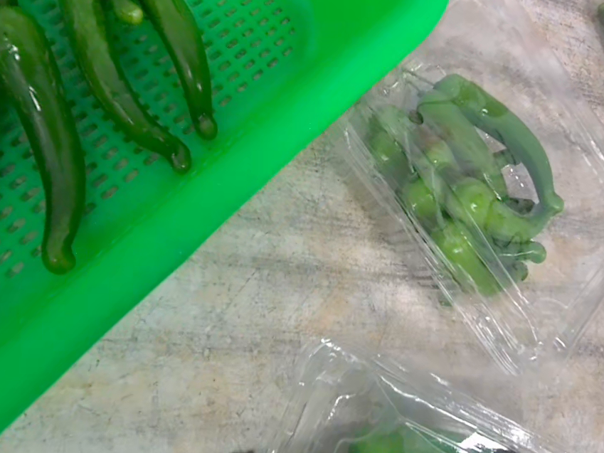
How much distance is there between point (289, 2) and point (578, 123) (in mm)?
221

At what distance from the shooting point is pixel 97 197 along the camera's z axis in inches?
9.33

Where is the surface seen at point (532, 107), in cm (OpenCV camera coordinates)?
(16.4, -8.0, 31.6)

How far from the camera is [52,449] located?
0.221 metres

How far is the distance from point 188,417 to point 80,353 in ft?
0.350

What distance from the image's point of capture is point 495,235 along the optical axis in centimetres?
23.9

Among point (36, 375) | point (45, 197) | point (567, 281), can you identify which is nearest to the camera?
point (36, 375)

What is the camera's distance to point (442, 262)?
26.5 cm

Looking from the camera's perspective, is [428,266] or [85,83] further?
[428,266]

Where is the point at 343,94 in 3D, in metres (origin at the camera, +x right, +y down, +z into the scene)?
(0.016, -0.045, 0.172)

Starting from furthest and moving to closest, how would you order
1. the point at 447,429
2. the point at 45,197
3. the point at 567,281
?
the point at 567,281
the point at 447,429
the point at 45,197

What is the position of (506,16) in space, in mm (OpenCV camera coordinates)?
(148, -143, 323)

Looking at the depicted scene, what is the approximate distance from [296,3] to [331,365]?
0.191m

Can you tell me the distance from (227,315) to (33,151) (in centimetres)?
10.6

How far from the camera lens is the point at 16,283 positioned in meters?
0.225

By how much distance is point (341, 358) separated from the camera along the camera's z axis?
25.5 centimetres

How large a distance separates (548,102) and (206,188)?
0.274 metres

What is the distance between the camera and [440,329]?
0.889ft

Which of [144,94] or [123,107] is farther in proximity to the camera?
[144,94]

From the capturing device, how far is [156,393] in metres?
0.233

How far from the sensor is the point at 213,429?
236mm

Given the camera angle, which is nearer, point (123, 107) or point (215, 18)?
point (123, 107)

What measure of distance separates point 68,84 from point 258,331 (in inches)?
5.54
